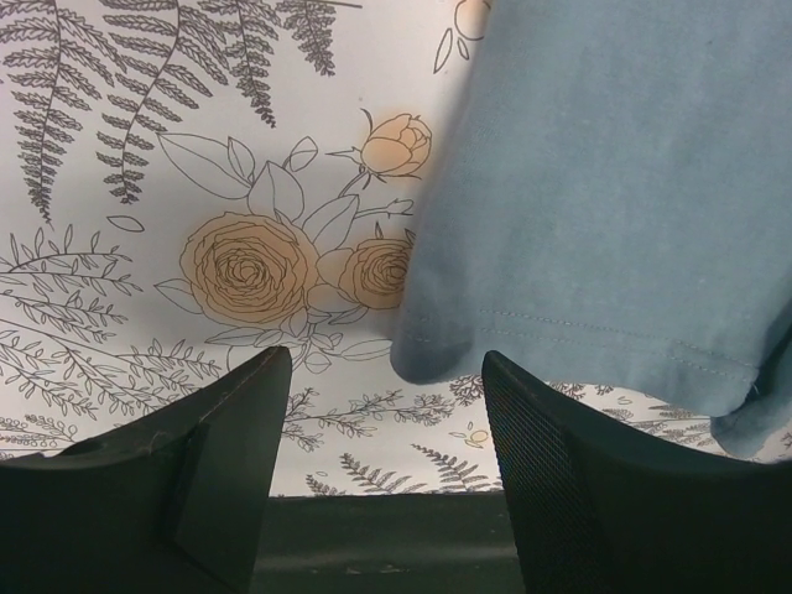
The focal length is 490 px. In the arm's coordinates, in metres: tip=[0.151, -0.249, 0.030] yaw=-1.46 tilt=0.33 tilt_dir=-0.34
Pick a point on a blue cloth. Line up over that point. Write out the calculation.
Blue cloth: at (603, 241)
Where the gripper would land: (375, 328)
Offset right in the picture ≈ 0.073 m
Offset up in the picture ≈ 0.029 m
Picture right, in the arm's axes = (cos(yaw), sin(yaw)) = (cos(-1.46), sin(-1.46)) = (0.111, -0.994)
Picture up, in the arm's axes = (-sin(yaw), cos(yaw)) = (0.994, 0.111)
Move = offset right * picture right + offset up * picture up = 0.073 * (0.111, -0.994) + 0.029 * (0.994, 0.111) = (0.037, -0.069) m
Target = tip + move = (0.151, -0.249) + (0.037, -0.069) = (0.188, -0.318) m
Length of the move = sqrt(0.037^2 + (-0.069)^2) = 0.078 m
Lined up before the move (within 0.02 m)? 0.078 >= 0.02, so no
